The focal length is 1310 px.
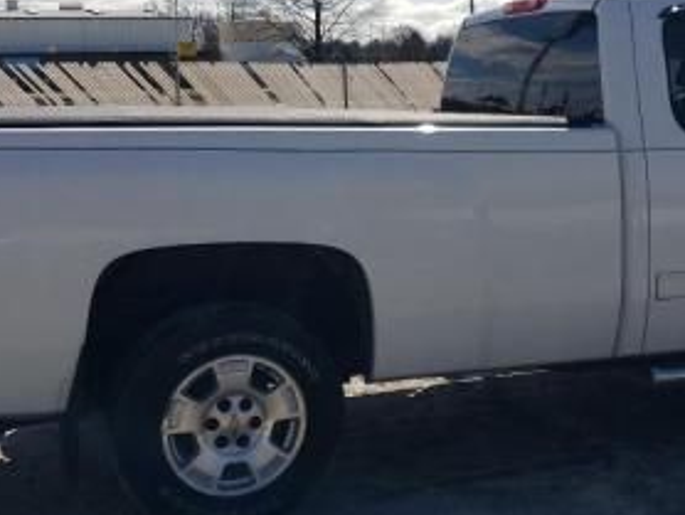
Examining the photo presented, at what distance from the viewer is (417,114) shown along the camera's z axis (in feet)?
17.4

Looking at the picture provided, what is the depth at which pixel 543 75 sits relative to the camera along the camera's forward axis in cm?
568

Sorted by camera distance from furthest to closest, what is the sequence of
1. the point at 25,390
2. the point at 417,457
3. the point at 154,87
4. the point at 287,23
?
the point at 287,23
the point at 154,87
the point at 417,457
the point at 25,390

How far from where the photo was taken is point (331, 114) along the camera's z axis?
509 cm

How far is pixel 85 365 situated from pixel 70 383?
19cm

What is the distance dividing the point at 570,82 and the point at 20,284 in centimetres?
240

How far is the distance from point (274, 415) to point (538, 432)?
1689mm

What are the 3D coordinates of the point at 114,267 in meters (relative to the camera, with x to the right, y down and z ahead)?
(-0.78, 0.03, 4.64)

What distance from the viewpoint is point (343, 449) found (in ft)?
19.5

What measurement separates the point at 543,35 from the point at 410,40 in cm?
5492

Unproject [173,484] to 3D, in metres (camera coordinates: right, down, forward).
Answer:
(-0.59, 0.80, 4.77)

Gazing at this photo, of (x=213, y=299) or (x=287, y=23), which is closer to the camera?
(x=213, y=299)

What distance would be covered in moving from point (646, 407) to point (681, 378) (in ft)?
3.78

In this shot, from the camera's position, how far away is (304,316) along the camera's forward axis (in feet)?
17.0

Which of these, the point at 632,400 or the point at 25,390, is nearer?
the point at 25,390

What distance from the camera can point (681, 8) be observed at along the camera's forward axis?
549 centimetres

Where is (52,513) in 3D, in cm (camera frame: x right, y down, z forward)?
(-111, 99, 524)

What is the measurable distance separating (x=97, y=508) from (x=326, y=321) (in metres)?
1.15

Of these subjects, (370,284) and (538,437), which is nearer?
(370,284)

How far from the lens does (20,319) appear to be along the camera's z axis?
14.8 ft

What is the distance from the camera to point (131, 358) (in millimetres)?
4717

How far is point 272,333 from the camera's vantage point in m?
4.79

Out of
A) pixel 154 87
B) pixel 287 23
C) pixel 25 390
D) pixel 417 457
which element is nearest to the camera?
pixel 25 390
